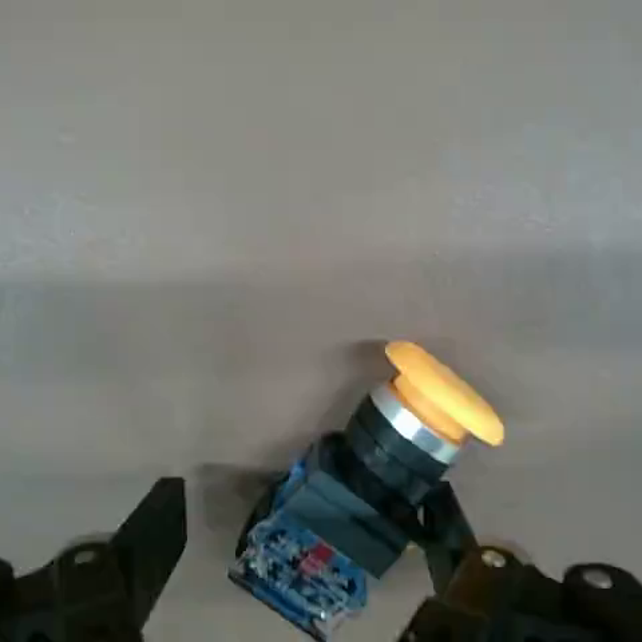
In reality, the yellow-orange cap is 1.3 cm wide.
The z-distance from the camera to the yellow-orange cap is 12.0 cm.
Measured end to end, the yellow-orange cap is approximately 3.3 cm.
